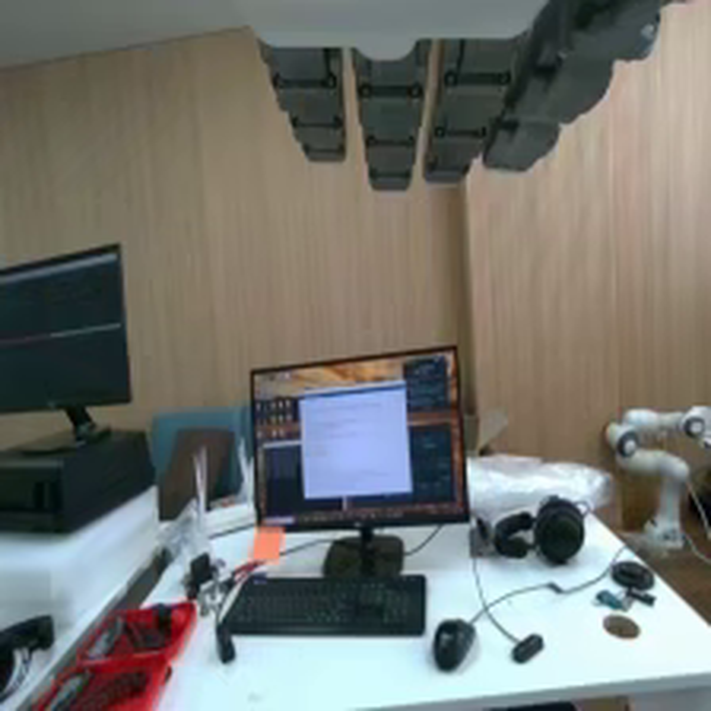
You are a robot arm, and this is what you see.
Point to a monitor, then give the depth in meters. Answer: (357, 452), 1.07 meters
